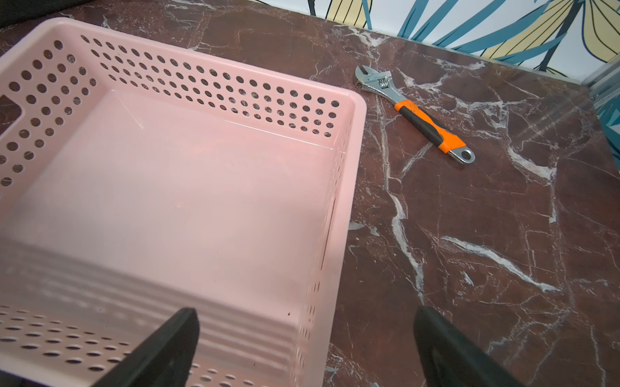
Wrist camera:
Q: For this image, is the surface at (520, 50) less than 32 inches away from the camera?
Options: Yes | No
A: Yes
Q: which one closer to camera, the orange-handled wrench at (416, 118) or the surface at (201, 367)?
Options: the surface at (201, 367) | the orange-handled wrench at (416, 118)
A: the surface at (201, 367)
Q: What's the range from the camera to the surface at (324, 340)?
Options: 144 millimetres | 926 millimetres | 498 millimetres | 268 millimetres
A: 144 millimetres
